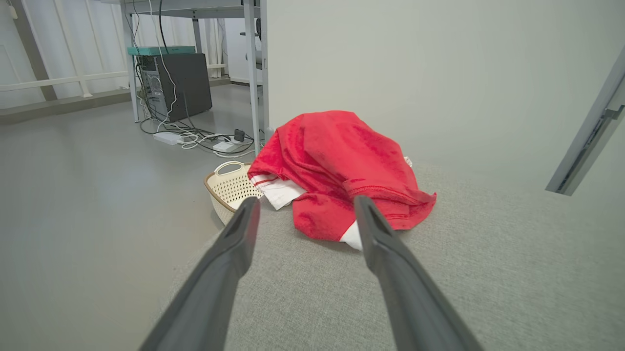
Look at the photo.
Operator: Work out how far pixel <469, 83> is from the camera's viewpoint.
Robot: about 0.648 m
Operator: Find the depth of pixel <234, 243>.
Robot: about 0.080 m
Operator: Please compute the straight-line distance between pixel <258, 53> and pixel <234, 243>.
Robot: about 1.142 m
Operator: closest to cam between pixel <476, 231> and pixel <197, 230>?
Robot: pixel <476, 231>
